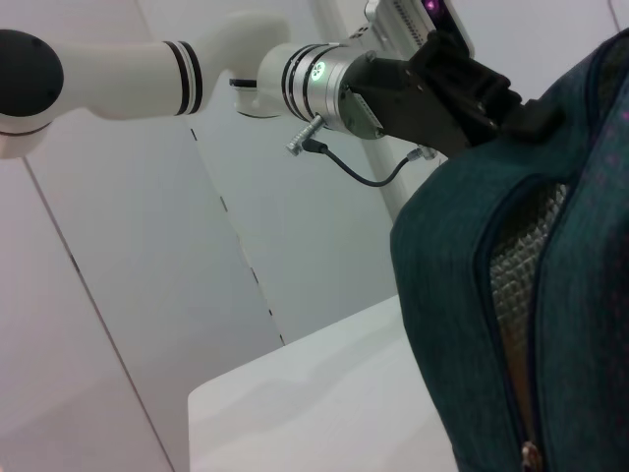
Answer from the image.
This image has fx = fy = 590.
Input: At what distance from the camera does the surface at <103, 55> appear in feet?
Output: The surface at <103, 55> sits about 1.5 ft away.
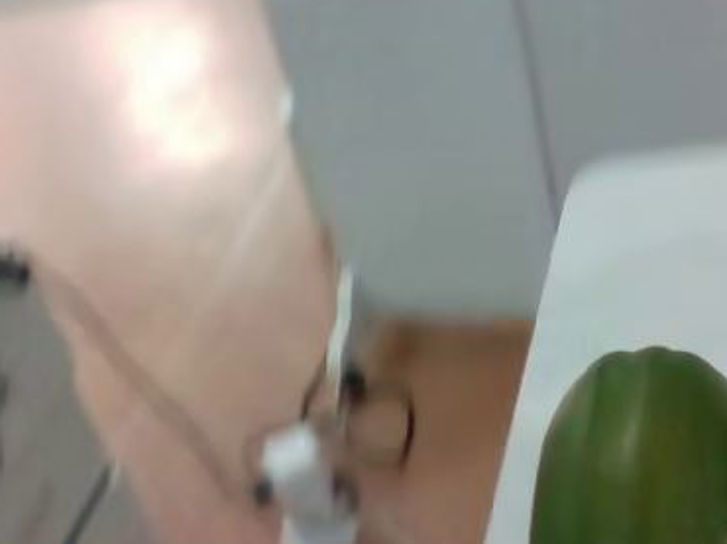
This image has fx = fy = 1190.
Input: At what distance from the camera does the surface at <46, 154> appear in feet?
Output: The surface at <46, 154> sits about 9.1 ft away.
